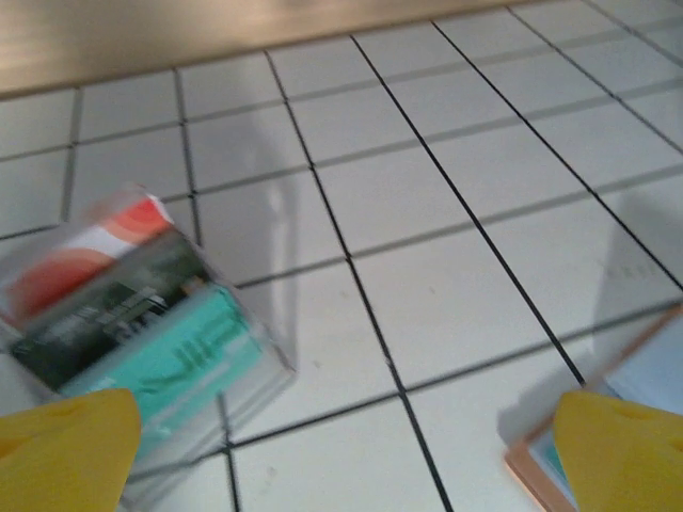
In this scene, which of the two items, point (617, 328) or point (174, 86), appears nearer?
point (617, 328)

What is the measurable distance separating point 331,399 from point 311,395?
12mm

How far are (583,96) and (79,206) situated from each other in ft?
1.513

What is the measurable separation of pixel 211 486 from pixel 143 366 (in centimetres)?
7.2

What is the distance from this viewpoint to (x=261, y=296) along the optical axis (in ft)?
0.918

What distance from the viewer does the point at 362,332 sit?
262 mm

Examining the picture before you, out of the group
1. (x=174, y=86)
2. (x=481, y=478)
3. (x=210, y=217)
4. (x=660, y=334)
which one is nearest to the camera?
(x=481, y=478)

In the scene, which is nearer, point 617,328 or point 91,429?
point 91,429

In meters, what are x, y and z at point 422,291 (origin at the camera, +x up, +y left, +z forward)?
(-0.022, -0.054, 0.278)

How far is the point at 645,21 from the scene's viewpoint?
1.579 feet

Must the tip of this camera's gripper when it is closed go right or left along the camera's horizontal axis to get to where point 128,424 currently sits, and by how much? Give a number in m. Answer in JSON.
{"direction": "left", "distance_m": 0.047}

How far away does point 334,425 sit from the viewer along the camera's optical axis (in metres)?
0.229

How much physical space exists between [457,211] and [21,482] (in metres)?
0.298

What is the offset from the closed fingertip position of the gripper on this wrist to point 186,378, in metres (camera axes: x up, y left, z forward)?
(-0.027, 0.080, 0.122)

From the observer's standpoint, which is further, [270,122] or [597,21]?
[597,21]

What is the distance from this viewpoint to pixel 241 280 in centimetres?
28.8

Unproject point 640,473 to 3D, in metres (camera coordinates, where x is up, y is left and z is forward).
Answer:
(-0.036, -0.050, 0.069)

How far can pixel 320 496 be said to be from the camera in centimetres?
20.9

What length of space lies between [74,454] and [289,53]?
1.539 ft

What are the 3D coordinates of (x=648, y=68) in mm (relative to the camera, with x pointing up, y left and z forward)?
(193, -314, 425)

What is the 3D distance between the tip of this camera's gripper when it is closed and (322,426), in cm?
14.8

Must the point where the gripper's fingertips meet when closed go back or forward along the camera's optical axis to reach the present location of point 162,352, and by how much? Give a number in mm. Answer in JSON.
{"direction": "forward", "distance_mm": 111}

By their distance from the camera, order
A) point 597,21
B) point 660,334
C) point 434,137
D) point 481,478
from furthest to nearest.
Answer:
point 597,21
point 434,137
point 660,334
point 481,478

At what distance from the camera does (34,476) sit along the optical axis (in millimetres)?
64

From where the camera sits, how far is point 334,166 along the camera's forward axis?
352 mm

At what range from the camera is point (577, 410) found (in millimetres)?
86

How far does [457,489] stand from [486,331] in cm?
9.2
